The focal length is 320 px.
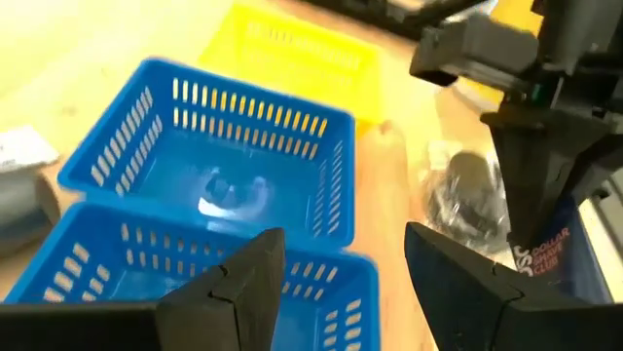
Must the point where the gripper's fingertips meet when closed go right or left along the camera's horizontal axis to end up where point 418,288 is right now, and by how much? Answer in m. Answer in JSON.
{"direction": "right", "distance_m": 0.021}

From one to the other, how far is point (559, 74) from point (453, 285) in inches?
5.42

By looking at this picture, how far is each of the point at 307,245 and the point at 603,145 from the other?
0.527ft

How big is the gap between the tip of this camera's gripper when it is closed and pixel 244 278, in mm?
49

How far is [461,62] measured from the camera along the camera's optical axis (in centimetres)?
13.7

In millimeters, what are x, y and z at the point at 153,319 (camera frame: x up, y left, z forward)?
(-16, 18, 36)

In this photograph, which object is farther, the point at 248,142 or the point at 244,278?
the point at 248,142

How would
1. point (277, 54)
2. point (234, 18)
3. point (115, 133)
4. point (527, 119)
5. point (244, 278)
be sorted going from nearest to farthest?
point (244, 278)
point (527, 119)
point (115, 133)
point (234, 18)
point (277, 54)

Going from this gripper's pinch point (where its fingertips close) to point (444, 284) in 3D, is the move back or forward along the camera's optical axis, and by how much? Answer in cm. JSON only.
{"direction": "back", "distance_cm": 3.0}

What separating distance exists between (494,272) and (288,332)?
148 millimetres

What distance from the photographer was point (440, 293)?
81 mm

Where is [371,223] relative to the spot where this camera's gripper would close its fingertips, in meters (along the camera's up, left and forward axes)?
(-0.017, -0.036, 0.146)

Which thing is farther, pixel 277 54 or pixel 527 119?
pixel 277 54

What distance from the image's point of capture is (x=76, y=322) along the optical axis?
3.6cm

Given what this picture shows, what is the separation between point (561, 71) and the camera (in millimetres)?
151

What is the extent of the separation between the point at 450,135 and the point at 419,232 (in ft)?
0.986

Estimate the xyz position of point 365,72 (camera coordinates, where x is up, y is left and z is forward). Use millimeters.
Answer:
(108, -52, 320)

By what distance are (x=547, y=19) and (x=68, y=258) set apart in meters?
0.264

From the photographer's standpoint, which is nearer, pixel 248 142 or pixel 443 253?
pixel 443 253

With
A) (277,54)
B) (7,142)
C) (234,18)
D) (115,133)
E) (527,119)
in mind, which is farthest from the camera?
(277,54)

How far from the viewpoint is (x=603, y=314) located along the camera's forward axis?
0.040 m

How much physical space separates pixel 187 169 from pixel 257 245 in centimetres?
17.2

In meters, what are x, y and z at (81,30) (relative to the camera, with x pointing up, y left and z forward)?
(0.141, 0.222, 0.297)

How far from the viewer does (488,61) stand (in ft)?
0.444

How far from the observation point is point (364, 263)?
0.169 metres

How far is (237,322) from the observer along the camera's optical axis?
6.0 cm

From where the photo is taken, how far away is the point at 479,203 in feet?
0.911
